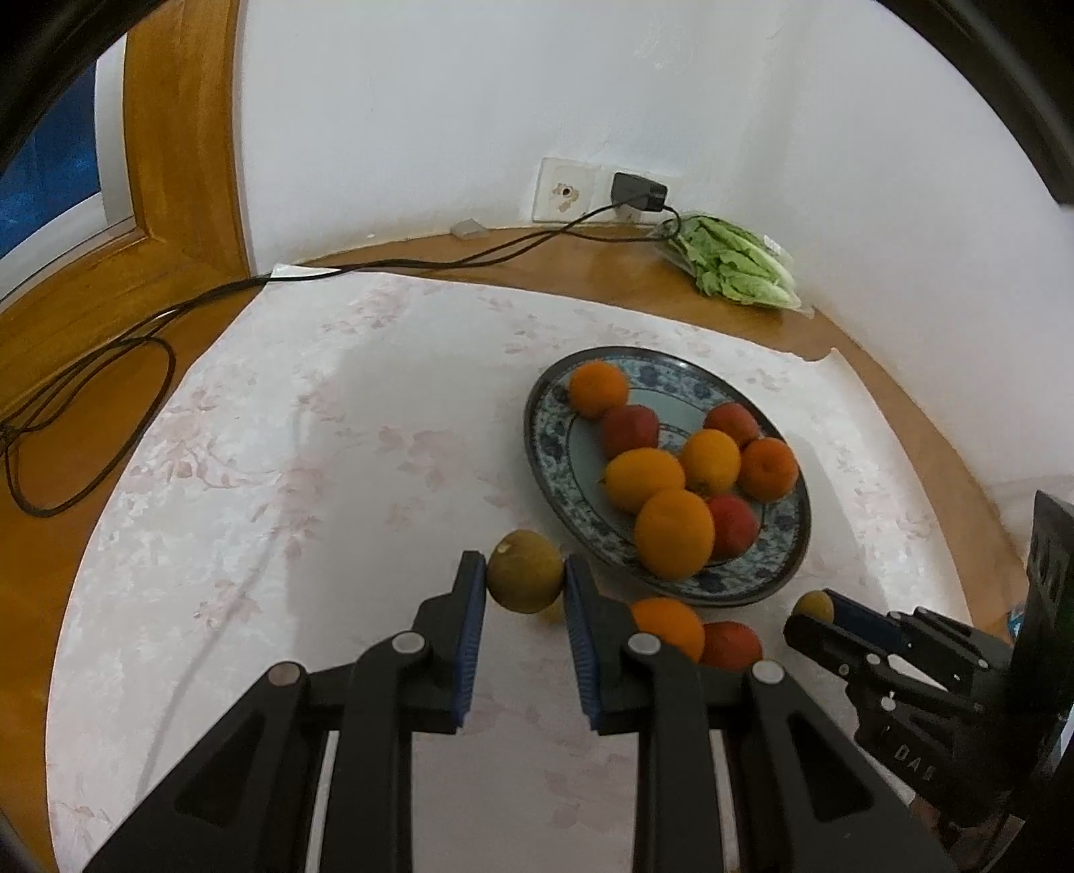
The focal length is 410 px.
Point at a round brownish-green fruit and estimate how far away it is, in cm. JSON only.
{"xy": [524, 569], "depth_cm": 11.4}
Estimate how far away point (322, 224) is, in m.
0.32
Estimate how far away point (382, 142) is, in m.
0.29
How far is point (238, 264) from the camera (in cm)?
28.0
